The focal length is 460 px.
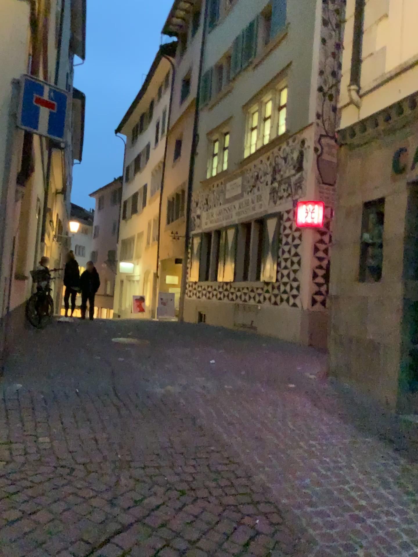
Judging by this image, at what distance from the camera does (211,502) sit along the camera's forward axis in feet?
8.96

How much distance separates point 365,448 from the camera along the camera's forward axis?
151 inches

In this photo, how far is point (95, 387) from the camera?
474 cm

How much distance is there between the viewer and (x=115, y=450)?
328 centimetres

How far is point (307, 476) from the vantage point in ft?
10.7

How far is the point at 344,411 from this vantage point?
15.5 ft

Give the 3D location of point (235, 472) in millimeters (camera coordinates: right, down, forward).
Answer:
(188, 1391, 3184)

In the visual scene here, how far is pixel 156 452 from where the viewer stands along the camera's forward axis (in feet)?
11.0

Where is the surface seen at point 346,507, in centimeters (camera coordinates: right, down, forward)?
(87, 148, 289)

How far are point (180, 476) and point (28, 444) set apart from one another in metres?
1.10

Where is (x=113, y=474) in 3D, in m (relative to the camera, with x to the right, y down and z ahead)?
(-0.60, 1.28, 2.91)

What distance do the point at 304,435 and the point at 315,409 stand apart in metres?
0.78

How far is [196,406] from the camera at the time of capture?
453 cm

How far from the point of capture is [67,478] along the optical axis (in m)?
2.78
